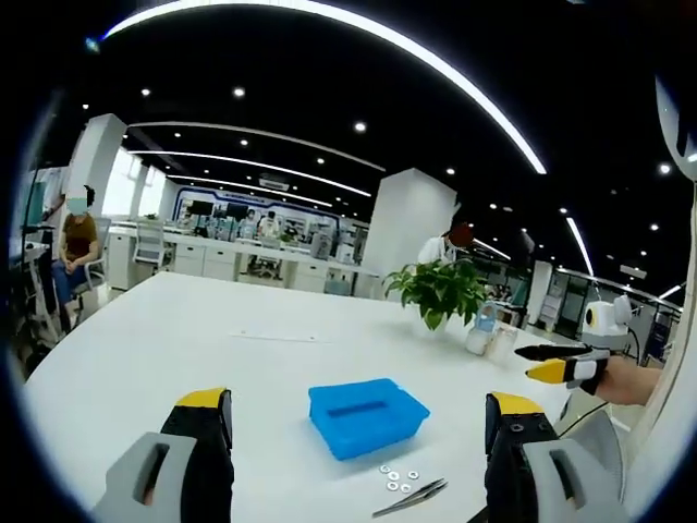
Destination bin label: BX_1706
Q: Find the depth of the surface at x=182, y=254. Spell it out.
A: one hundred ninety-six centimetres
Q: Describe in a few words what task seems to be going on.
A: Picking up small rings with tweezers
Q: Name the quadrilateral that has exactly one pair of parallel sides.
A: A trapezoid (trapezium)
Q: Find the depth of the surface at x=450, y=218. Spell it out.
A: three hundred thirty centimetres
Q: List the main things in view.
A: A white table, a blue container, tweezers, small white rings, a leafy potted plant, bottles, robot grippers and people in an office are in view.
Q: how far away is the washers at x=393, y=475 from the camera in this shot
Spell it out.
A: twenty-three centimetres
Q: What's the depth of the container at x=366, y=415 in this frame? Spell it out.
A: thirty-five centimetres
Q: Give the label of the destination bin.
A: BX_1706
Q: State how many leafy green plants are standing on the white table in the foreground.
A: There is one leafy green plant on the table.
